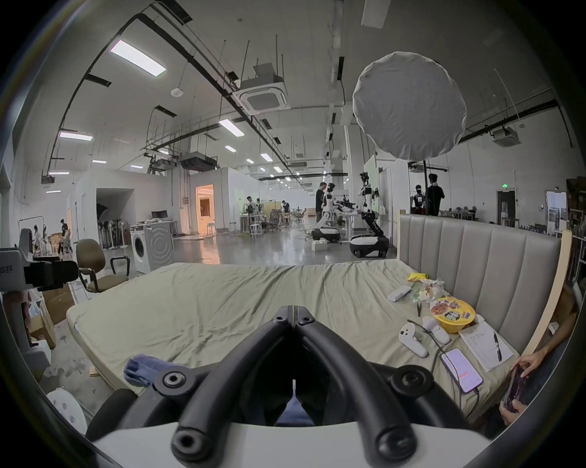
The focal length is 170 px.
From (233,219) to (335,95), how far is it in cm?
617.6

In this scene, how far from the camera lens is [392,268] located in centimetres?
101.3

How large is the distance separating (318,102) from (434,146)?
20.388 feet

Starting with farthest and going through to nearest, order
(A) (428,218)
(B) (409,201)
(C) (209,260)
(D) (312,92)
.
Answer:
(D) (312,92) > (C) (209,260) > (B) (409,201) > (A) (428,218)

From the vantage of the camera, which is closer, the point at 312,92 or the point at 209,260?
the point at 209,260

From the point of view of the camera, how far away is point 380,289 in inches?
30.30

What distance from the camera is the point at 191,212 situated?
23.370 feet

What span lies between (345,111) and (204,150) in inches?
237.48

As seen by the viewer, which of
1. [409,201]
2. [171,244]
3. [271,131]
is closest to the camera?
[409,201]

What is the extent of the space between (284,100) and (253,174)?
16.638ft

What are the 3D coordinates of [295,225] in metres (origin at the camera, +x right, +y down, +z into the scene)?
(0.081, -0.358, 7.206)

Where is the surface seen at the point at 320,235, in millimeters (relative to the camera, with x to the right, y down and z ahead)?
(660, 29, 4201)

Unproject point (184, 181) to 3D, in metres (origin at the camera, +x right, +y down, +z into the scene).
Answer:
(-5.049, -2.443, 6.812)

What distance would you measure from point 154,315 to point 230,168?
7.61 metres

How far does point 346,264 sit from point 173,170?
8.51 metres

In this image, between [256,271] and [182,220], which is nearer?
[256,271]

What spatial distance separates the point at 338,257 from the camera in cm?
307.0

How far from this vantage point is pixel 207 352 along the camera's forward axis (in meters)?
0.41

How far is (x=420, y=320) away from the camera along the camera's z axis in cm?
47.3

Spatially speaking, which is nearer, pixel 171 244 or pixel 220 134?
pixel 171 244

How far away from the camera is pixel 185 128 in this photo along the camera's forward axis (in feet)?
18.50

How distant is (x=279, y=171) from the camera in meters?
7.61

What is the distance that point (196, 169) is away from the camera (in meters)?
6.61
